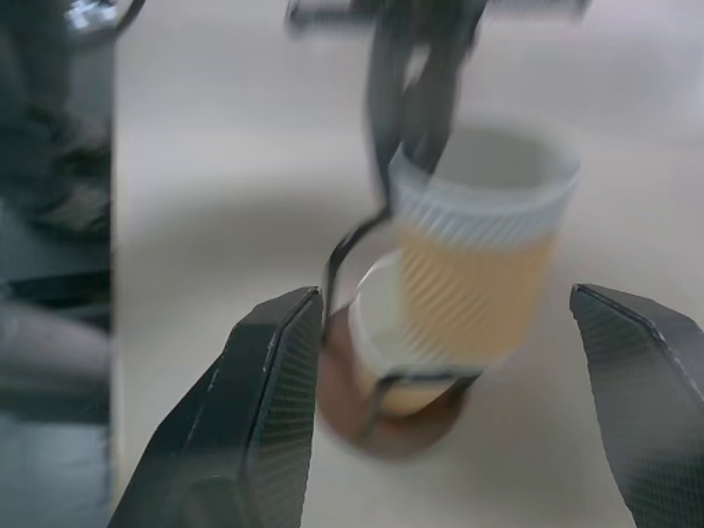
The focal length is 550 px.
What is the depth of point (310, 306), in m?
0.090
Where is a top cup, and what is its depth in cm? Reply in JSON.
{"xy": [478, 224], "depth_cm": 18.1}
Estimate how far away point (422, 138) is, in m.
0.196
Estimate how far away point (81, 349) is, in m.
0.515
